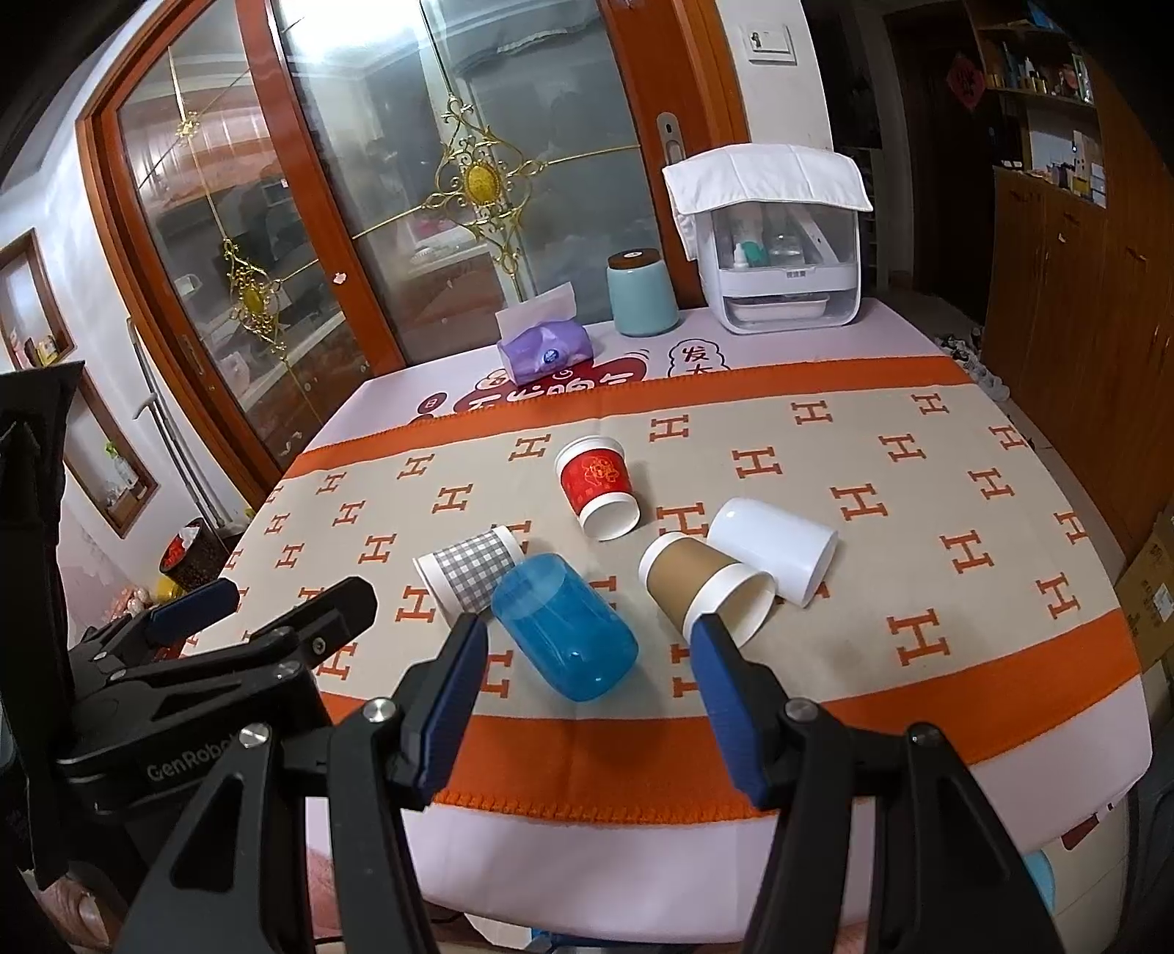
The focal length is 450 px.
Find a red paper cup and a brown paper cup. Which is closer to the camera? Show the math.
Red paper cup: pixel (593, 472), depth: about 39.4 cm
Brown paper cup: pixel (690, 581), depth: about 29.0 cm
Comparison: 29.0 < 39.4
Answer: brown paper cup
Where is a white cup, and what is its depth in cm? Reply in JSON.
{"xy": [792, 548], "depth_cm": 29.0}
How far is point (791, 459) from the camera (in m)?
0.43
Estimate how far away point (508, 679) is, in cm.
33.2
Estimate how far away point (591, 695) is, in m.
0.29
